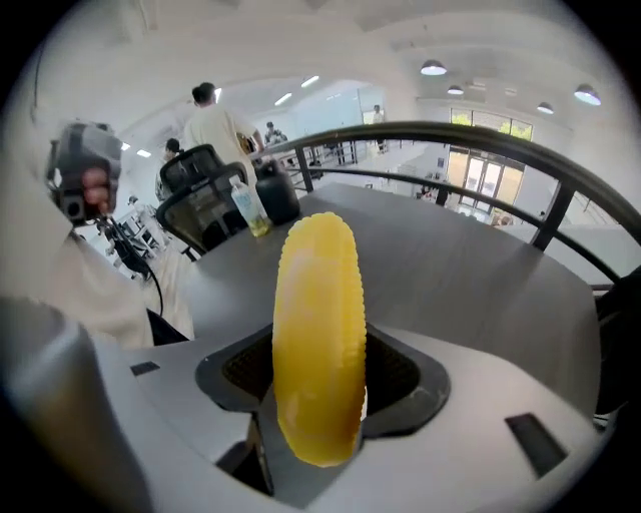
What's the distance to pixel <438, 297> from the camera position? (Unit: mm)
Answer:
231 mm
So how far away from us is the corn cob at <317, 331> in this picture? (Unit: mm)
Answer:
66 mm
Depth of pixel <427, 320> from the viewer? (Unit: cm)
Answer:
21.1 cm
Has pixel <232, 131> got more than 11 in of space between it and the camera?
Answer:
Yes
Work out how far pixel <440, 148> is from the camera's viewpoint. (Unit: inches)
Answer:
99.8 in
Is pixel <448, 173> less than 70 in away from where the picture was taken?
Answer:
No
